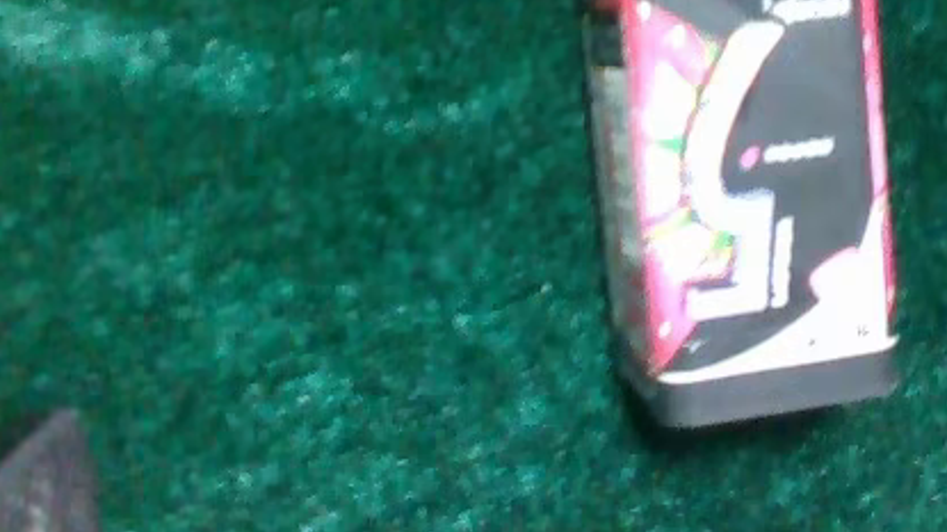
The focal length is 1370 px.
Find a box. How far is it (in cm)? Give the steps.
Pixel: (754, 174)
Endpoints: (597, 185), (885, 160)
Size in pixels = sqrt((885 - 597)**2 + (185 - 160)**2) = 289 px
True size ~ 5.0 cm
Depth = focal length * true size / size in pixels = 1370 * 5.0 / 289 = 23.7 cm
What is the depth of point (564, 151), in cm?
25.3
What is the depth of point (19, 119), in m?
0.232
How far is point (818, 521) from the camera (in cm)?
27.3
